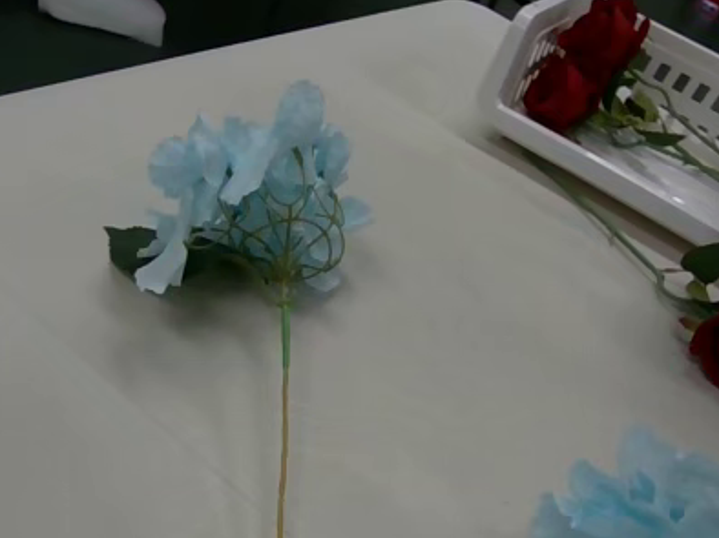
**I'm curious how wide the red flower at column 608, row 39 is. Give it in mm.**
65 mm

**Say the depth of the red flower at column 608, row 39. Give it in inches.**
28.5 in

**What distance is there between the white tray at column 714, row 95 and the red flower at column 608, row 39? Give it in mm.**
182 mm

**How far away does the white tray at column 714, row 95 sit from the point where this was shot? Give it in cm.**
81.5 cm

